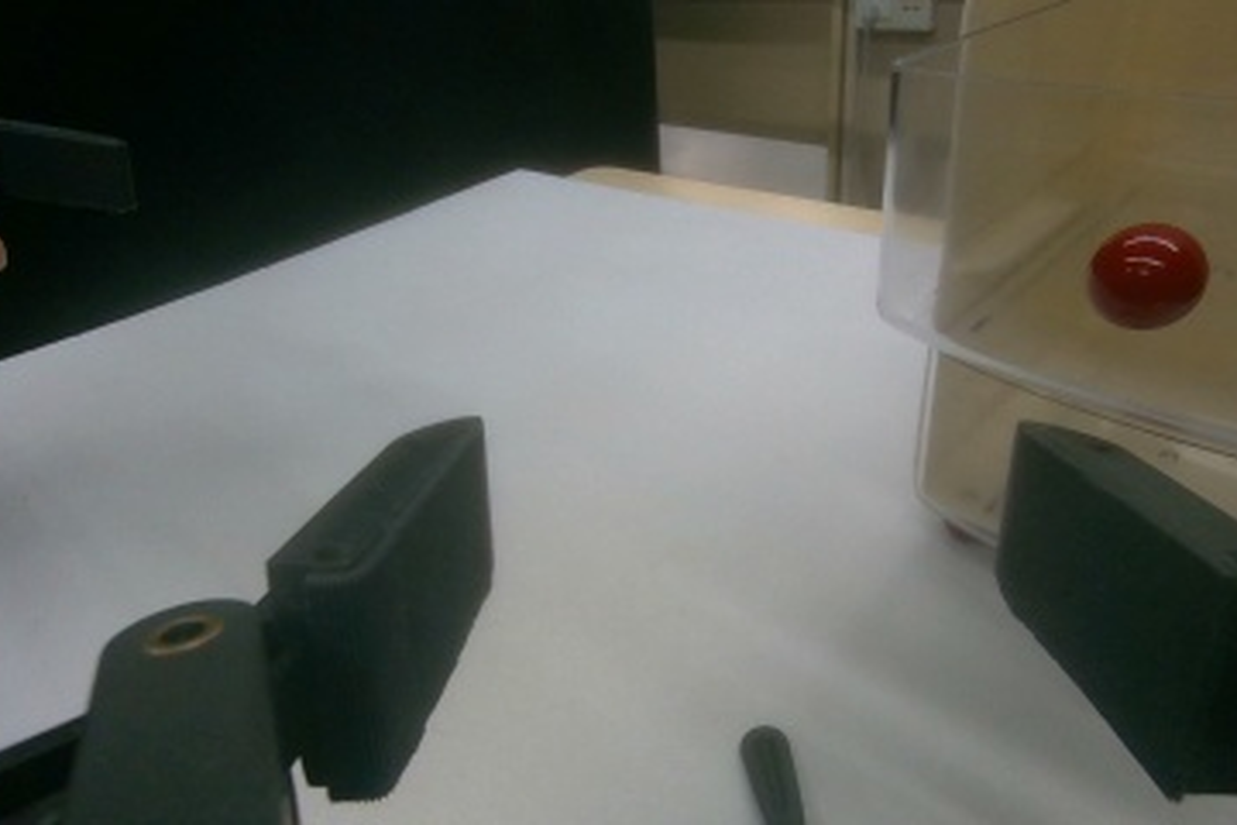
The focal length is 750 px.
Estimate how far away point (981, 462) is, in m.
0.22
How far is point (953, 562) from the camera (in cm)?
26.1
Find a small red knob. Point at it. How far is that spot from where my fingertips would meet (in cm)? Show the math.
Where the fingertips would meet: at (734, 469), depth ≈ 11.2 cm
Small red knob: at (1149, 262), depth ≈ 11.9 cm
Forward = object depth - fingertip depth = 11.9 - 11.2 = 0.7 cm
Right of the fingertips ≈ 6.8 cm
Down from the fingertips ≈ -3.3 cm
Total distance = √(forward² + right² + down²) = √(0.7² + 6.8² + (-3.3)²) = 7.6 cm
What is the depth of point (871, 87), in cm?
164.2
